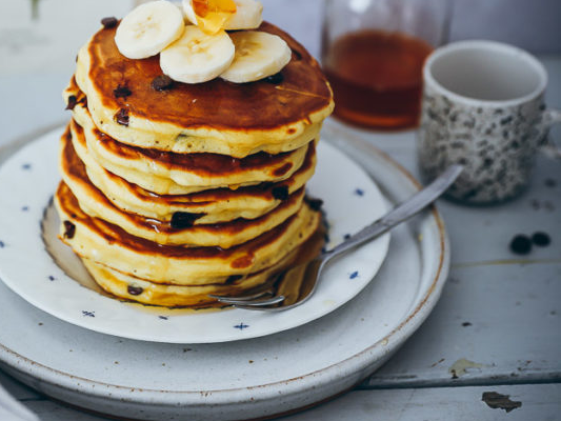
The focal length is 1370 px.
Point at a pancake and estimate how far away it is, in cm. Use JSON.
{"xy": [188, 175], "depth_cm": 56.3}
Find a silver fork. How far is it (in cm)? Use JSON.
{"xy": [311, 267], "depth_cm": 61.1}
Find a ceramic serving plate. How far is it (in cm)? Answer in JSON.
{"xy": [187, 365], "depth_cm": 57.9}
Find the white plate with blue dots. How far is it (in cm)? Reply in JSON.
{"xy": [103, 313], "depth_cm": 58.4}
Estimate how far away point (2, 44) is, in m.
0.82
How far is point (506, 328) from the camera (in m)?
0.63
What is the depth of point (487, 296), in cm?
64.9
